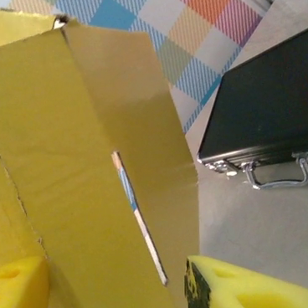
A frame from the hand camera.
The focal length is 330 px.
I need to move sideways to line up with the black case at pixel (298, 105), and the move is 246mm right.
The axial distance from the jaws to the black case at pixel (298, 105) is 347mm.
